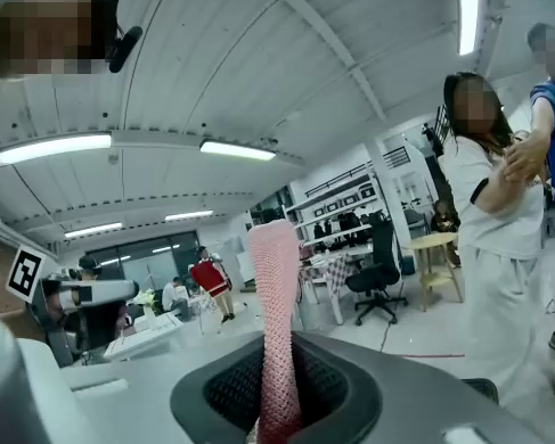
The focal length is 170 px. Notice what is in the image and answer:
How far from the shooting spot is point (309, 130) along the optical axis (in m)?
2.850

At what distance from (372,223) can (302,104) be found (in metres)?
1.777

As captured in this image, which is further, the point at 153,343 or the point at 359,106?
the point at 359,106

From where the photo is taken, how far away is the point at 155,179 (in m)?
2.655

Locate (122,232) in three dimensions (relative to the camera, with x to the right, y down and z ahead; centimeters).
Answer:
(-423.6, 17.0, 378.8)

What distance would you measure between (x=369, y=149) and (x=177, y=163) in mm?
3319

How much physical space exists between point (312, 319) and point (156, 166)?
3.177m

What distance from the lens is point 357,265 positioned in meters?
2.026

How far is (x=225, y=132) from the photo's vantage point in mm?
2328

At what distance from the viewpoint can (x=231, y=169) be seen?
131.21 inches

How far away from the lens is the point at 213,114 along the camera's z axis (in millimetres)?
1929

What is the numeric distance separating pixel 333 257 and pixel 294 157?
8.090 ft

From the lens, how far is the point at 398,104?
2391 millimetres

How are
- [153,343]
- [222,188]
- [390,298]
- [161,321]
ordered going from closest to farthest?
[153,343] → [161,321] → [390,298] → [222,188]

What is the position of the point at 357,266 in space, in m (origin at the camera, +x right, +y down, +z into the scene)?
(1.064, 0.583, 2.097)

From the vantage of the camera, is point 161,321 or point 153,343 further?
point 161,321

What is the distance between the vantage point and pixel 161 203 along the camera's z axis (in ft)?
10.815
